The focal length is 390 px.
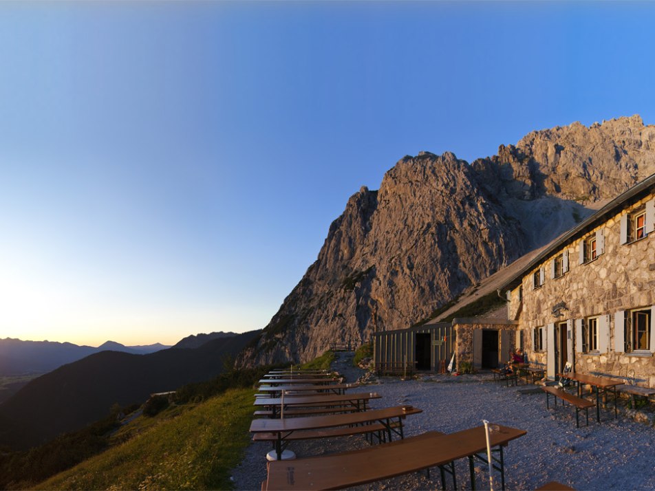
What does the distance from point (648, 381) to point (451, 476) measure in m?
6.38

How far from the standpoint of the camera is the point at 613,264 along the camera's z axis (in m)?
10.3

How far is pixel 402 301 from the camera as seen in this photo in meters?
63.4

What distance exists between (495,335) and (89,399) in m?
77.4

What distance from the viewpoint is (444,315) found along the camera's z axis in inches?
2018

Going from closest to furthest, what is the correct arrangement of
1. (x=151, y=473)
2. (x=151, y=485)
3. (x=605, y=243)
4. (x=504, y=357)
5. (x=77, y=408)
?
(x=151, y=485)
(x=151, y=473)
(x=605, y=243)
(x=504, y=357)
(x=77, y=408)

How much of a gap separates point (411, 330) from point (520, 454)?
601 inches

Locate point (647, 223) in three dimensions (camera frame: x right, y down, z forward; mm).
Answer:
(7410, -517, 8969)

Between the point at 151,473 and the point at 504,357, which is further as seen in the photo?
the point at 504,357

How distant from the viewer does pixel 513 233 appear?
65250 mm

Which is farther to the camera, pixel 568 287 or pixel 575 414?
pixel 568 287

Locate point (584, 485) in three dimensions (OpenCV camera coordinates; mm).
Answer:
(3387, 3161, 5109)

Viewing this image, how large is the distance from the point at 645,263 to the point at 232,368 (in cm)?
2599

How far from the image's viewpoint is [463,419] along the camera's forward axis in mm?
9094

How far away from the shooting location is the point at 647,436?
7.05m

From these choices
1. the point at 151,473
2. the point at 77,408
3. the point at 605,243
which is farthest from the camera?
the point at 77,408

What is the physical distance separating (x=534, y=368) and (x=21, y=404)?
83136mm

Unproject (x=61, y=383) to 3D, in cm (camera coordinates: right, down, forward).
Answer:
(-5017, 2602, 7312)

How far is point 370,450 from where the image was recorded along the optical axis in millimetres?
4180

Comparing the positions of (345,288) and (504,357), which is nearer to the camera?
(504,357)

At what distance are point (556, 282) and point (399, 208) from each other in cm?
6419

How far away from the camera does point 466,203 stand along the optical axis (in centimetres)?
6831

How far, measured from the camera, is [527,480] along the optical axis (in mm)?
5238
